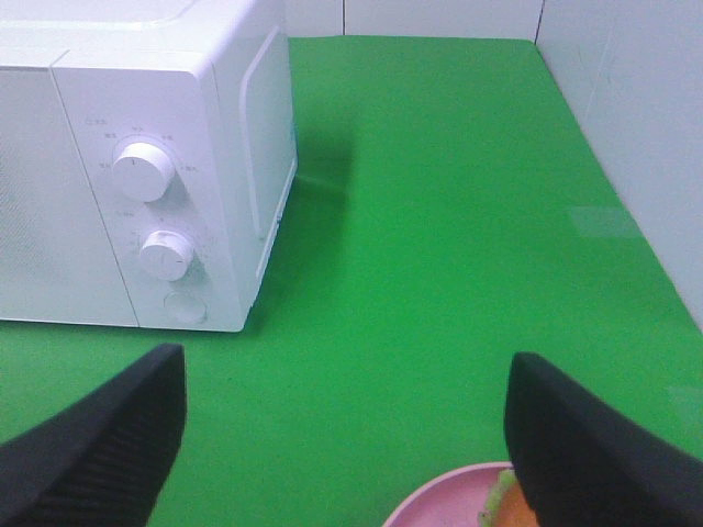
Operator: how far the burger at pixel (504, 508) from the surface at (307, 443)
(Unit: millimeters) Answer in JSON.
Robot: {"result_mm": 158}
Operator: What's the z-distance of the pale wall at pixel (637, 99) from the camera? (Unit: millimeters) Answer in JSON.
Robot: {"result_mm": 631}
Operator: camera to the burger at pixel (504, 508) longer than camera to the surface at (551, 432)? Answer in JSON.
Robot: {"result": true}
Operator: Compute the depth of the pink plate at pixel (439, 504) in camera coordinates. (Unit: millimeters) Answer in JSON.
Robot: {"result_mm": 358}
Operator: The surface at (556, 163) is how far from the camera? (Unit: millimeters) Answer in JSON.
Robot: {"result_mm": 707}
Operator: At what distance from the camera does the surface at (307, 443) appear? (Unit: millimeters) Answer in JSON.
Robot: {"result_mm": 406}
